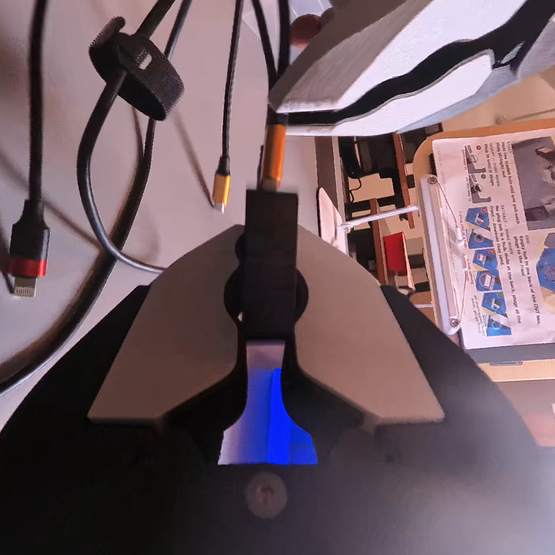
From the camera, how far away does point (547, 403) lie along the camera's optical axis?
2.899m

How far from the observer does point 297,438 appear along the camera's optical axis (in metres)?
0.261

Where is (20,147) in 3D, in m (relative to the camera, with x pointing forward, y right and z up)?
(0.123, -0.096, 0.049)

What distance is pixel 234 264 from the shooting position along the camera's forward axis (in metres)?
0.103

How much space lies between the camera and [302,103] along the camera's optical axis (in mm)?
106

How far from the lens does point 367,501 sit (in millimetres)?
52

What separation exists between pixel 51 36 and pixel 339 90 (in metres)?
0.129

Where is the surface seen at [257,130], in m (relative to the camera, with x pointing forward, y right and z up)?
(0.340, -0.020, 0.150)

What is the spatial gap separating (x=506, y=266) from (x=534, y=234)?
0.185ft

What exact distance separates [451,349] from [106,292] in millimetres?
137

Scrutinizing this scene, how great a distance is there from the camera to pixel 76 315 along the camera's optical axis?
0.139 metres

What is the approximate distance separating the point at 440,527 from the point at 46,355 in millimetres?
130

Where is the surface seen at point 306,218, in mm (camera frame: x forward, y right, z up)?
(460, 38, 80)

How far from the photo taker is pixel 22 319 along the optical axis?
0.121 metres

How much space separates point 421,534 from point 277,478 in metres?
0.020

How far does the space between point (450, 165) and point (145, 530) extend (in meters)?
0.532

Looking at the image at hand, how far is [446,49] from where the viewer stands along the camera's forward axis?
4.76 inches

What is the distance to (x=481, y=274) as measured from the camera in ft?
1.538
